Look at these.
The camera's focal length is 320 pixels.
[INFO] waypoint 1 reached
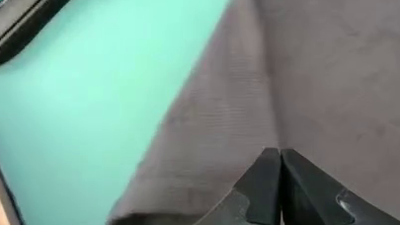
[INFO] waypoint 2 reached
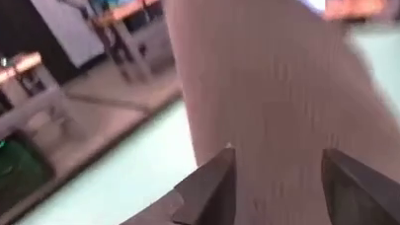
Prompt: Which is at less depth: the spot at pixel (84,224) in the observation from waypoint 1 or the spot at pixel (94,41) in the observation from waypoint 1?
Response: the spot at pixel (84,224) in the observation from waypoint 1

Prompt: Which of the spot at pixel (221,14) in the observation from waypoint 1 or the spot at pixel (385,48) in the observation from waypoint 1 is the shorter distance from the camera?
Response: the spot at pixel (385,48) in the observation from waypoint 1

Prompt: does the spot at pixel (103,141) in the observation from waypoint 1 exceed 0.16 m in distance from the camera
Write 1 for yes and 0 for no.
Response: 1

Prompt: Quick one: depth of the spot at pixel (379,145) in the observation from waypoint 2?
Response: 0.137 m

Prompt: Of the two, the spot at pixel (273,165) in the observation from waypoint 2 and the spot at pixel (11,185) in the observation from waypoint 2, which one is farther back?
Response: the spot at pixel (11,185) in the observation from waypoint 2

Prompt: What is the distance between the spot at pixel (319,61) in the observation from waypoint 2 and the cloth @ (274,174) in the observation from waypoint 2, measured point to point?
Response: 0.055 m

